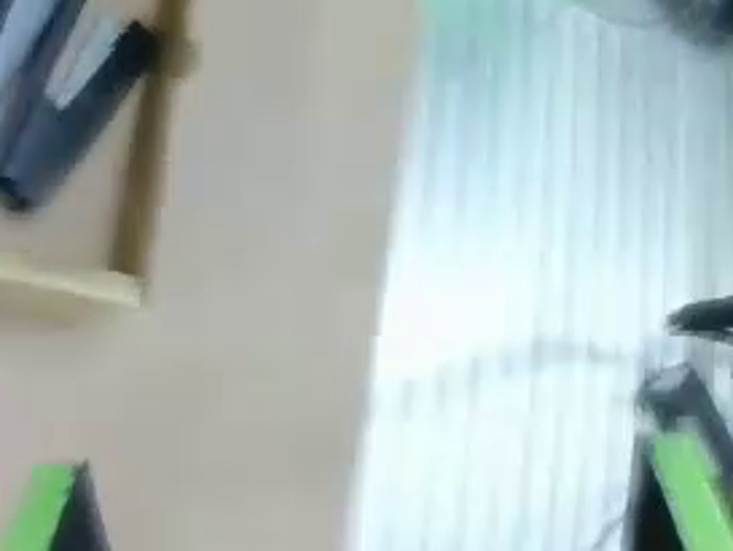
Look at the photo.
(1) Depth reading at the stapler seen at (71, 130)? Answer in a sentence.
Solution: The range from the camera to the stapler seen at (71, 130) is 0.453 meters.
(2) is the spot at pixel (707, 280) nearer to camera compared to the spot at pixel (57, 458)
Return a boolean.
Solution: False
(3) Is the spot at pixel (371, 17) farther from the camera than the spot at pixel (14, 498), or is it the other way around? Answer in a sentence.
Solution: Comparing how far the spot at pixel (371, 17) and the spot at pixel (14, 498) are from the camera, the farther is the spot at pixel (371, 17).
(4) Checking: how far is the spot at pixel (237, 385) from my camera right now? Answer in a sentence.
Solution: The distance from the camera to the spot at pixel (237, 385) is 0.503 meters.
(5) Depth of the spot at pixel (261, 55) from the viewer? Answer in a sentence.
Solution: From the lens, the spot at pixel (261, 55) is about 0.536 meters away.
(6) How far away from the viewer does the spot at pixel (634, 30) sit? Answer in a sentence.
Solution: The camera depth at the spot at pixel (634, 30) is 0.892 meters.
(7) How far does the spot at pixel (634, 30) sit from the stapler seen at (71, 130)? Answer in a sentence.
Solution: The 3D distance between the stapler seen at (71, 130) and the spot at pixel (634, 30) comes to 0.619 meters.
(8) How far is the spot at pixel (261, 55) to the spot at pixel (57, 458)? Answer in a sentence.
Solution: The distance separating the spot at pixel (261, 55) and the spot at pixel (57, 458) is roughly 0.248 meters.
